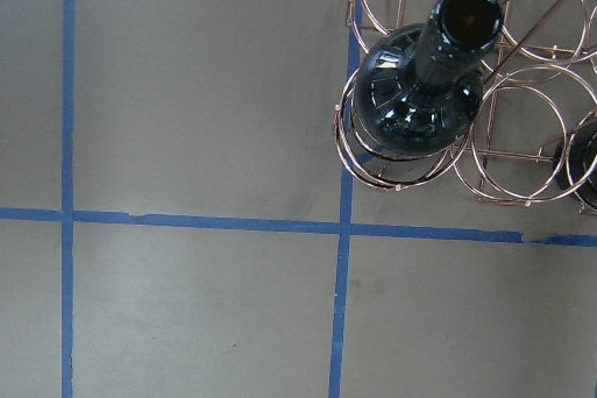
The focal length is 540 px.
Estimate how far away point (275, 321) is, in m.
0.484
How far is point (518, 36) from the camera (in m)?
0.450
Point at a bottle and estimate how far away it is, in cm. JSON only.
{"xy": [418, 80], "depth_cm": 26.1}
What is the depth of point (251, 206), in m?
0.472
